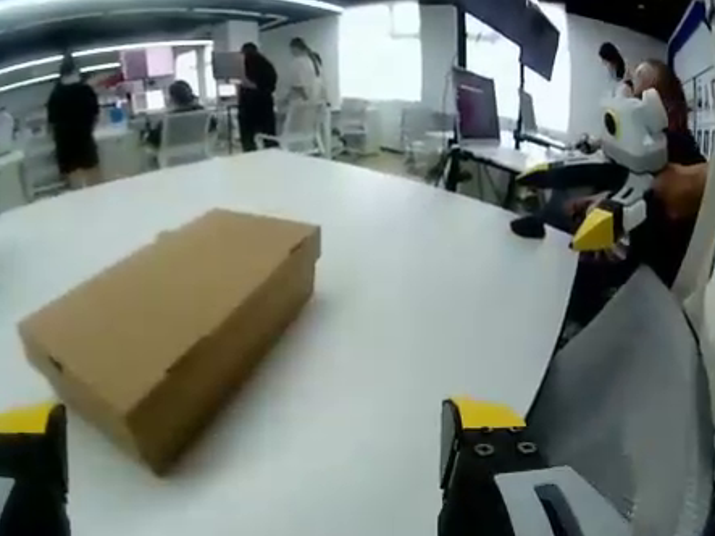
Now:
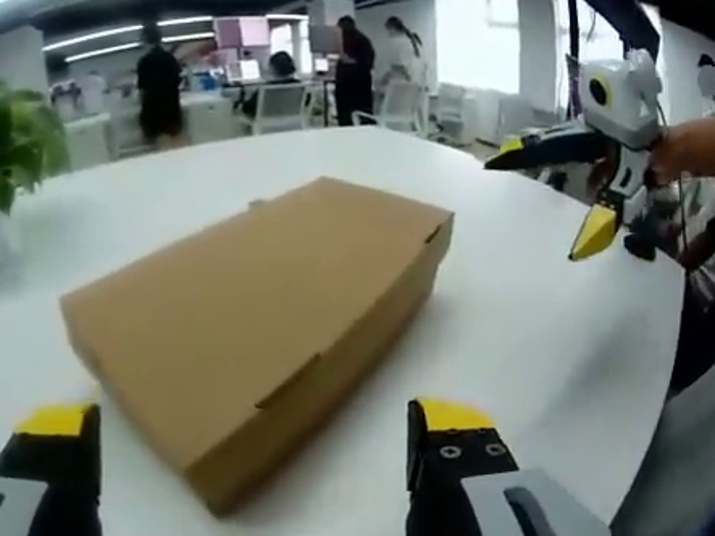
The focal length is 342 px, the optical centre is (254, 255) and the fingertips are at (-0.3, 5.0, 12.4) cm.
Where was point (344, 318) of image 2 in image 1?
[225, 311]
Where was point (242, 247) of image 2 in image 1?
[151, 271]
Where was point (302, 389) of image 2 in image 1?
[199, 361]
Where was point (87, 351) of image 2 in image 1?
[46, 358]
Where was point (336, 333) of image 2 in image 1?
[219, 321]
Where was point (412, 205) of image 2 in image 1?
[285, 225]
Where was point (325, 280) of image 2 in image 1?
[211, 287]
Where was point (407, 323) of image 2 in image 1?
[293, 315]
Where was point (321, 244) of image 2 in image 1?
[210, 263]
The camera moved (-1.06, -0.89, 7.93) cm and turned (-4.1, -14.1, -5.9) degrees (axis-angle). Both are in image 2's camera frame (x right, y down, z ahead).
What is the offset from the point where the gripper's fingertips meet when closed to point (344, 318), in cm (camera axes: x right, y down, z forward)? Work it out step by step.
Match in image 1: (225, 311)
Lens distortion: too large to triangulate
Depth by eye ≈ 17.4 cm
Right of the camera ≈ 4.7 cm
Down from the camera ≈ 3.3 cm
From the fingertips = (right, down, depth) - fingertips = (4.7, 3.3, 17.4) - (-0.3, 5.0, 12.4) = (5.0, -1.7, 5.0) cm
Between the fingers? no
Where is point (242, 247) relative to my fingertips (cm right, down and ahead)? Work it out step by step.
Match in image 1: (151, 271)
Lens distortion: small
Without the rotation = (151, 271) rotated by (4.1, 14.1, 5.9) degrees = (238, 240)
Disparity in y = 240 - 247 = -7 px, too small to triangulate
Depth by eye ≈ 24.7 cm
Right of the camera = (x - centre x) · depth / focal length = (242 - 254) · 24.7 / 342 = -0.9 cm
Down from the camera = (y - centre y) · depth / focal length = (247 - 255) · 24.7 / 342 = -0.6 cm
From the fingertips = (right, down, depth) - fingertips = (-0.9, -0.6, 24.7) - (-0.3, 5.0, 12.4) = (-0.6, -5.6, 12.3) cm
Between the fingers? no
